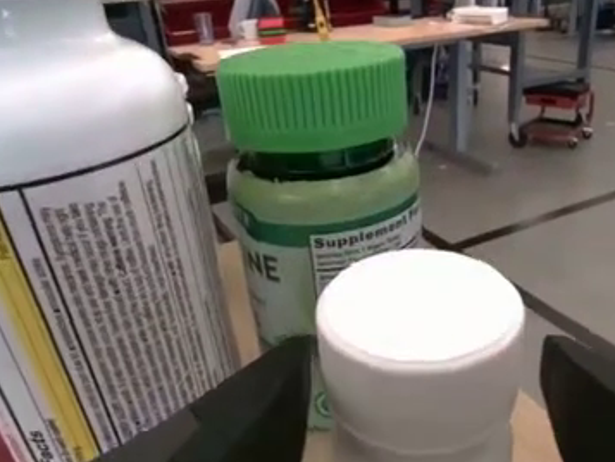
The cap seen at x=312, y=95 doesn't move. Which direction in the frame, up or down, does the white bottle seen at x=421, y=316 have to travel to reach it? up
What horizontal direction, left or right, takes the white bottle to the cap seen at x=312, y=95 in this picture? left
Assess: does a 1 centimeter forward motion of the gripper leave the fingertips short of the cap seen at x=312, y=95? yep
